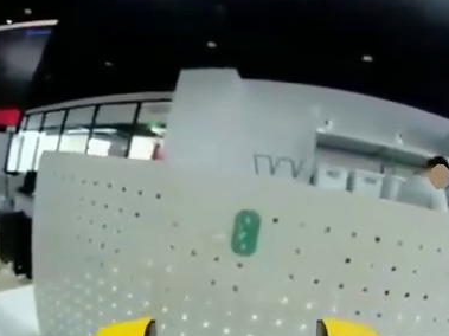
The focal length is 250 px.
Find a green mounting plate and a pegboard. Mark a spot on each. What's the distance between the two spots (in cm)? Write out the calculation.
Green mounting plate: pixel (245, 232), depth ~ 24.3 cm
Pegboard: pixel (327, 267), depth ~ 22.4 cm
Gap across the image ~ 8.5 cm
Depth gap = 24.3 - 22.4 = 1.9 cm
Distance = sqrt(gap across the image**2 + depth gap**2) = sqrt(8.5**2 + 1.9**2) = 8.7 cm
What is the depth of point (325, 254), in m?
0.224
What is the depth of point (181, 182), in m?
0.259
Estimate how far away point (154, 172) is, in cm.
26.8
